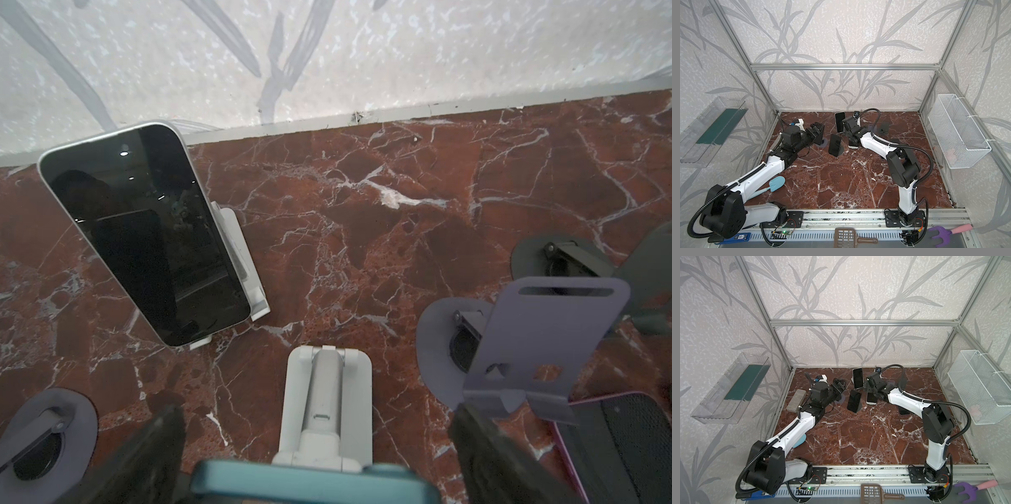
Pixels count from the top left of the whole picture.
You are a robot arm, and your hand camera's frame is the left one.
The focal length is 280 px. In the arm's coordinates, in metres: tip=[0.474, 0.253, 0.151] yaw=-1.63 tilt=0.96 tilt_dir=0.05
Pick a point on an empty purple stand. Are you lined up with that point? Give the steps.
Empty purple stand: pixel (533, 341)
Spot straight below the gripper: (330, 414)
Offset right in the image ≈ 0.108 m
Offset up in the image ≈ 0.032 m
Image right, in the arm's axes = (cos(yaw), sin(yaw)) = (cos(-1.63), sin(-1.63)) = (-0.059, -0.998)
Image up, in the arm's axes = (-sin(yaw), cos(yaw)) = (0.998, -0.059)
Move = offset right × image right + offset up × image up = 0.108 × (-0.059, -0.998) + 0.032 × (0.998, -0.059) = (0.026, -0.110) m
Target = tip + move = (0.474, 0.253) + (0.026, -0.110) = (0.500, 0.143) m
Length of the move = √(0.026² + (-0.110)²) = 0.113 m
Lined up (within 0.02 m)? 0.113 ≥ 0.02, so no
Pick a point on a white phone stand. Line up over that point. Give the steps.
White phone stand: pixel (325, 392)
Spot straight below the gripper: (330, 414)
Offset right in the image ≈ -0.005 m
Offset up in the image ≈ 0.012 m
Image right, in the arm's axes = (cos(yaw), sin(yaw)) = (cos(-1.63), sin(-1.63)) = (-0.059, -0.998)
Image up, in the arm's axes = (-sin(yaw), cos(yaw)) = (0.998, -0.059)
Move = offset right × image right + offset up × image up = -0.005 × (-0.059, -0.998) + 0.012 × (0.998, -0.059) = (0.012, 0.004) m
Target = tip + move = (0.474, 0.253) + (0.012, 0.004) = (0.486, 0.257) m
Length of the move = √(0.012² + 0.004²) = 0.013 m
Lined up already (within 0.02 m)? 0.013 < 0.02, so yes
